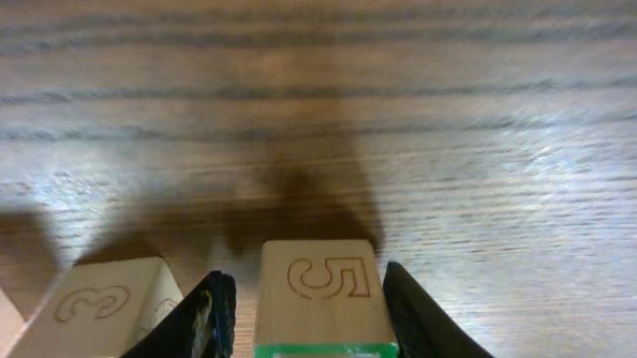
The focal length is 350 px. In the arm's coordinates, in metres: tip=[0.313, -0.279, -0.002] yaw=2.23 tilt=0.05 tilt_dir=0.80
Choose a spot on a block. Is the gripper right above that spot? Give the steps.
Block: pixel (322, 310)
Spot straight below the gripper: (292, 267)
Error right in the picture ≈ 0.007 m
Error up in the picture ≈ 0.010 m (as if seen from straight overhead; perspective puts the point's pixel below the landing spot)
Picture right, in the arm's axes = (cos(yaw), sin(yaw)) = (cos(2.23), sin(2.23)) = (-0.612, 0.790)
Picture up, in the arm's axes = (-sin(yaw), cos(yaw)) = (-0.790, -0.612)
Move = error right × picture right + error up × picture up = 0.007 × (-0.612, 0.790) + 0.010 × (-0.790, -0.612) = (-0.012, -0.001) m
Target = tip + move = (0.313, -0.279) + (-0.012, -0.001) = (0.301, -0.280) m
Distance to move = √((-0.012)² + (-0.001)²) = 0.012 m
Lined up (within 0.02 m)? 0.012 < 0.02, so yes
